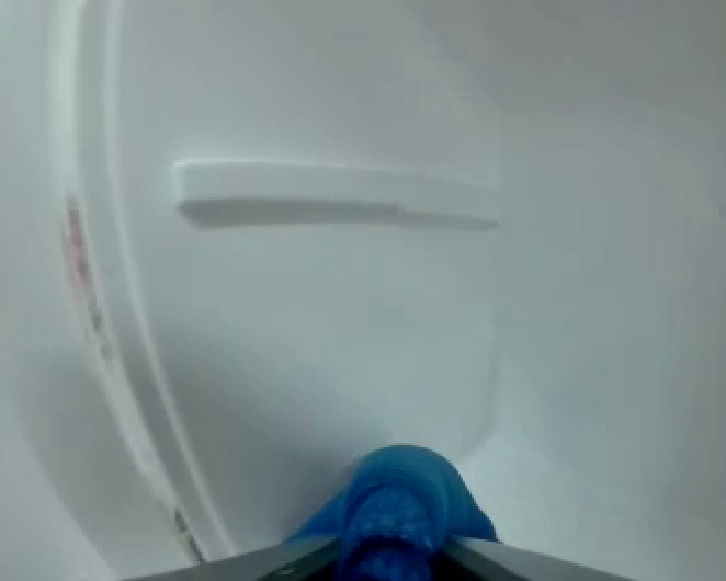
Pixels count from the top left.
Q1. Along the viewing direction, how far away is the spot at pixel [312, 560]? Answer in centimetres. Tell me briefly.
A1. 7.1 cm or so.

Q2. what is distance of the spot at pixel [262, 568] to the camera
Answer in centimetres. Tell me briefly.
A2. The camera is 6.5 cm from the spot at pixel [262, 568].

Q3. camera to the spot at pixel [446, 540] distance pls
Answer in centimetres. Tell me briefly.
A3. The depth is 7.8 cm.

Q4. Depth reading at the spot at pixel [689, 183]? Answer in centimetres. Tell me briefly.
A4. The camera is 9.3 cm from the spot at pixel [689, 183].

